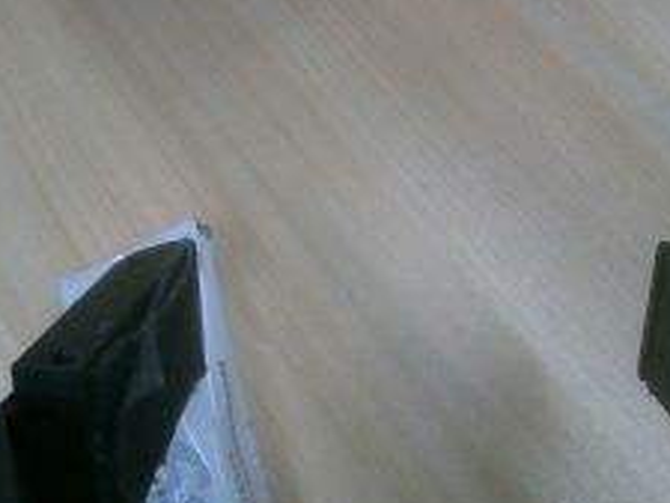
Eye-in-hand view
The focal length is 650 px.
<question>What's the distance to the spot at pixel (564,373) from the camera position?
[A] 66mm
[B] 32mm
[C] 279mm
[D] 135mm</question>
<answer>D</answer>
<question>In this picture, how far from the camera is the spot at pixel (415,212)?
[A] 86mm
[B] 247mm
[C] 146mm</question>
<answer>C</answer>
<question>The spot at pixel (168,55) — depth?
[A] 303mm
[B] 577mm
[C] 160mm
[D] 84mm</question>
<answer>C</answer>
